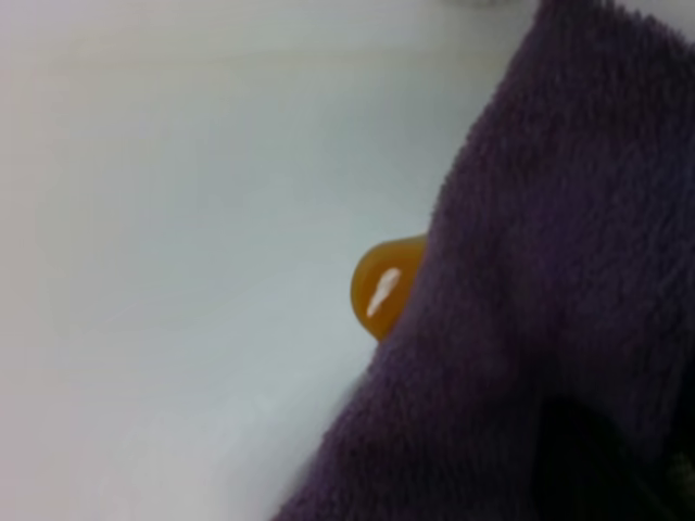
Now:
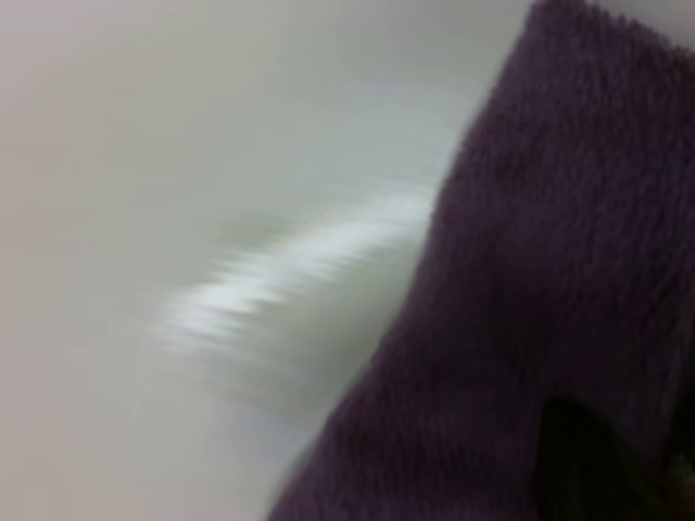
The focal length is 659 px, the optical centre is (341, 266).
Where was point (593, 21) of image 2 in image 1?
moved
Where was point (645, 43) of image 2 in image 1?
moved
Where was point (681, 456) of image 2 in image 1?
on the gripper
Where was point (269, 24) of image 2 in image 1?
out of view
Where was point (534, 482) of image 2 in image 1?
on the gripper
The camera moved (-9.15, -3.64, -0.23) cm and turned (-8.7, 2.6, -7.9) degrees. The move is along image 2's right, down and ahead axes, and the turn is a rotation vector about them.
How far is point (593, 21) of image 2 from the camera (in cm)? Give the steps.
Same point in image 1: it moved, so can't triangulate
Depth by eye ≈ 12.0 cm
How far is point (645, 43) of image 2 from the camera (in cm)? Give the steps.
Same point in image 1: it moved, so can't triangulate
Depth by eye ≈ 11.7 cm
